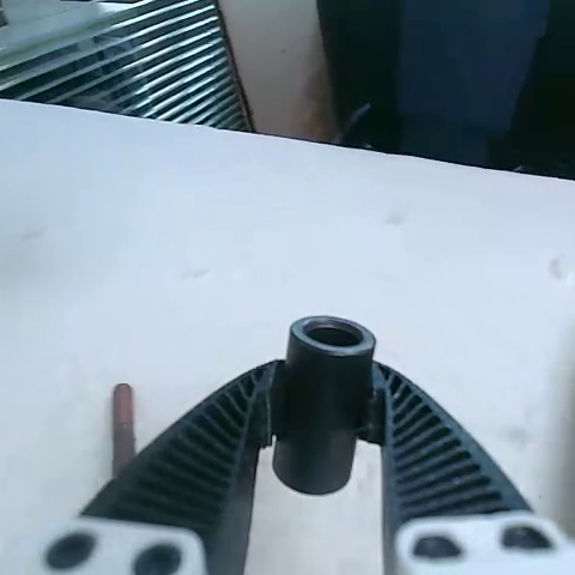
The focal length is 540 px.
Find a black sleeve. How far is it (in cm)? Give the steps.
Location: (328, 361)
Edge pixels: (314, 493), (329, 317)
Size in pixels = √((329 - 314)² + (493 - 317)²) = 177 px
True size ≈ 4.4 cm
Distance = focal length × true size / size in pixels = 540 × 4.4 / 177 = 13.4 cm
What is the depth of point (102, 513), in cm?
8.3
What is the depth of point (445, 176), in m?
0.475
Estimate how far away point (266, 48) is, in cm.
162.5
